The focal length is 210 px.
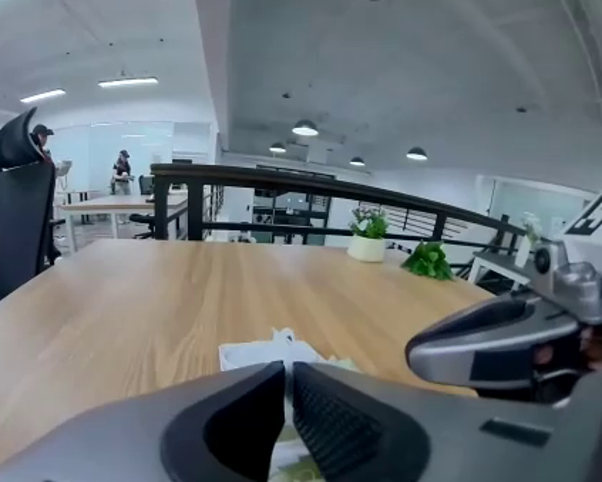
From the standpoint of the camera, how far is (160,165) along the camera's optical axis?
2.333 ft

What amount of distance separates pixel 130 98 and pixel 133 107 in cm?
20.7

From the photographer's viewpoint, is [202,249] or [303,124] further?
[303,124]

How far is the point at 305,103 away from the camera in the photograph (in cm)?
470.0

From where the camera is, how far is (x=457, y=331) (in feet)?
0.419

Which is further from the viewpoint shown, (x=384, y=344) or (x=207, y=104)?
(x=207, y=104)

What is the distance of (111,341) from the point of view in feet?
0.659

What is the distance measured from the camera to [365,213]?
714 millimetres

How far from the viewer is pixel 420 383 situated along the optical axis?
220 millimetres

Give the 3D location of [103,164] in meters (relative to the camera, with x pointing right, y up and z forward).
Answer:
(-4.384, 1.831, 3.635)

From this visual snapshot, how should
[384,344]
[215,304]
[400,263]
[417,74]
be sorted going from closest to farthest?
[384,344]
[215,304]
[400,263]
[417,74]

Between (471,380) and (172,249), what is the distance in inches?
26.51

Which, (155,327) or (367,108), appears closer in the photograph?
(155,327)

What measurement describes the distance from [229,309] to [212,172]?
24.96 inches

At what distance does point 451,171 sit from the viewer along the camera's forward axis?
5129 millimetres

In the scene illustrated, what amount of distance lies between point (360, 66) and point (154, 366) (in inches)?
180.33

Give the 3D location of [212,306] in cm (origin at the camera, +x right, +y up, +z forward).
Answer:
(-14.6, -10.8, 32.9)

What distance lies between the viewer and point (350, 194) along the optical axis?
3.278 feet

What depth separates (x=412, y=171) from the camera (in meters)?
5.905

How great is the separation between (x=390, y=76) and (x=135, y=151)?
18.147 feet

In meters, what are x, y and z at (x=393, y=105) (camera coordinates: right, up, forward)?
(2.089, 3.046, 4.295)

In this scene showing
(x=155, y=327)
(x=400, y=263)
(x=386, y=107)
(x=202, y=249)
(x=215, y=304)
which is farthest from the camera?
(x=386, y=107)

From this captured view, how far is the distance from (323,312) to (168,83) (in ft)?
17.725
